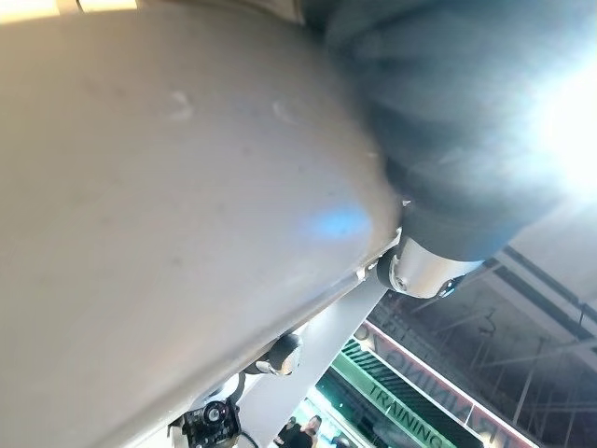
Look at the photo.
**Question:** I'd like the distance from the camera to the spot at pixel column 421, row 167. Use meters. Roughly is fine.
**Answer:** 0.10 meters

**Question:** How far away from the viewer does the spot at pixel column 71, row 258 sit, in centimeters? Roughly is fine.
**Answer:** 6 centimeters

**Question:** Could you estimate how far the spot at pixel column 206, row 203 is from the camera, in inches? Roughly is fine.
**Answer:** 3 inches

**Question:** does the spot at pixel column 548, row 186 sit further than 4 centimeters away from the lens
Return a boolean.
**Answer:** True

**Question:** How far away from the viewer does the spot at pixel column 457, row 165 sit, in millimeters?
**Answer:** 95 millimeters

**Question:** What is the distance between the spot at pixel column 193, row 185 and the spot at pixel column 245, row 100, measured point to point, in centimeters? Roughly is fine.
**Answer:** 3 centimeters

